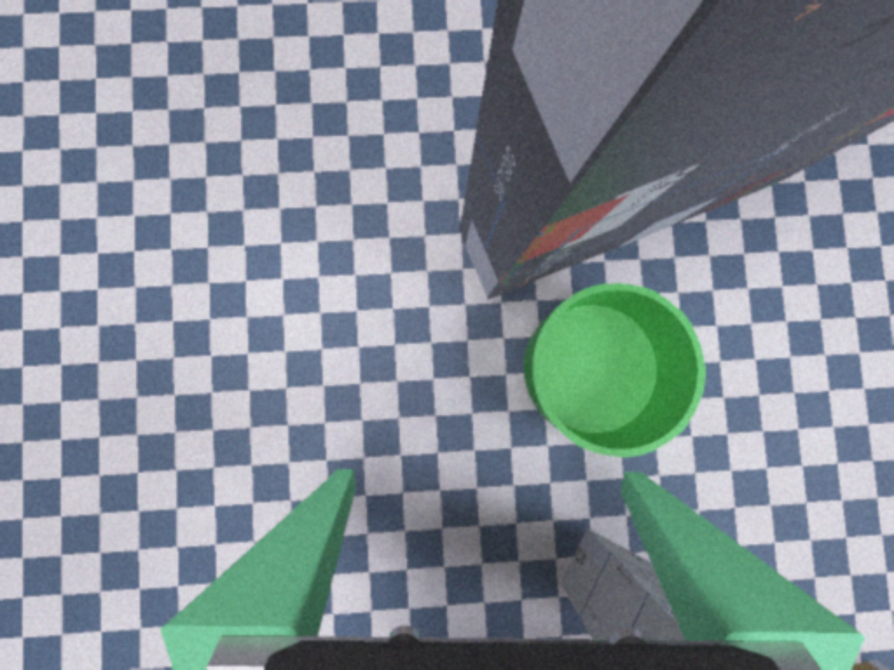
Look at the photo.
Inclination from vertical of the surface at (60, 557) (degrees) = 90
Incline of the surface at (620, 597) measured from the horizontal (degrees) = 90
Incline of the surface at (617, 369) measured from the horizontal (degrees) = 0
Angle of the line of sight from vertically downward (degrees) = 4
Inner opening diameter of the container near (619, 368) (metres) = 0.053
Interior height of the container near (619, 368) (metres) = 0.026
